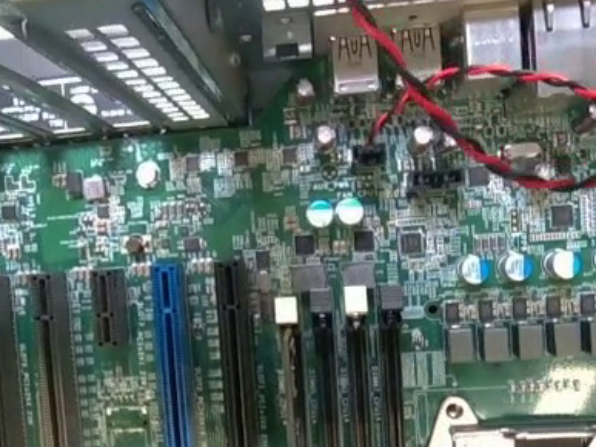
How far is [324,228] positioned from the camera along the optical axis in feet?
0.647

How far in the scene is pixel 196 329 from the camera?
0.650 feet

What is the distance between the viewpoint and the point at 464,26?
0.554ft

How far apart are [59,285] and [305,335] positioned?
0.272 ft

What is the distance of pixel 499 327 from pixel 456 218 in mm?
36

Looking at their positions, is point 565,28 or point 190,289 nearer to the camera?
point 565,28

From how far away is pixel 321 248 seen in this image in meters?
0.197

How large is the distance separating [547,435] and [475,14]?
0.124 metres

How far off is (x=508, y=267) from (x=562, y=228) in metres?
0.024

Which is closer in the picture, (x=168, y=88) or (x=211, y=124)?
(x=168, y=88)

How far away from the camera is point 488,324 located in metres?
0.192

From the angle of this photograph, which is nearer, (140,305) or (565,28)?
(565,28)

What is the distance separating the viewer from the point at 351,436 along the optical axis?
0.193 meters

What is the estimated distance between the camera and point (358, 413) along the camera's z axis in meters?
0.192

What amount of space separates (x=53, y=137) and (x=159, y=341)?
7.6 centimetres

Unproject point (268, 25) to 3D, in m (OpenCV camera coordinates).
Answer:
(-0.008, -0.054, 0.169)

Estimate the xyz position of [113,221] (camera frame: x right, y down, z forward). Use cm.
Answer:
(-6.2, -0.1, 20.0)

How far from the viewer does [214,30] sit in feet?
0.475

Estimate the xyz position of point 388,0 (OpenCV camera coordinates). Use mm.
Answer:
(23, -57, 161)

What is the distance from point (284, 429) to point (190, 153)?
0.315ft

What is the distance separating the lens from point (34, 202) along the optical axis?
0.660 ft
